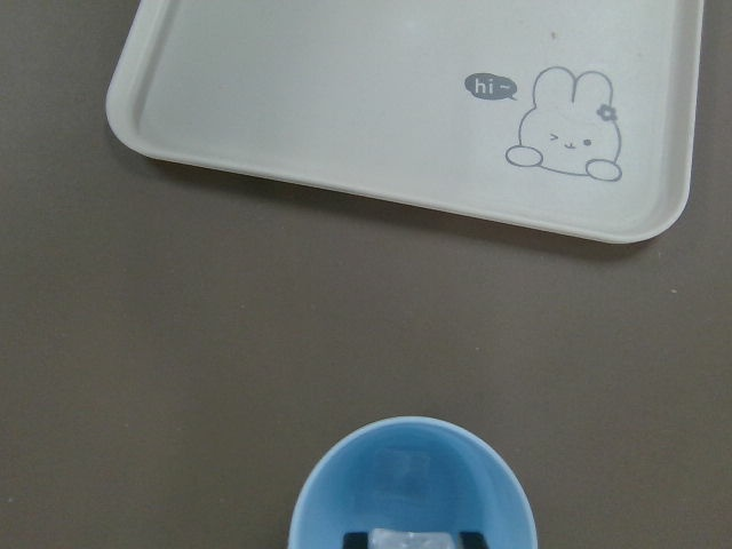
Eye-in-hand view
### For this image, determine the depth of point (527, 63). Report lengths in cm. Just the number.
29.2

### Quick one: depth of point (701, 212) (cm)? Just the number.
26.9

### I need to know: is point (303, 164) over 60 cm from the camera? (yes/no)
no

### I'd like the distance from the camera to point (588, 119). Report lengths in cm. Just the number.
28.3

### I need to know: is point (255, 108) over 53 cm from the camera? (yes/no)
no

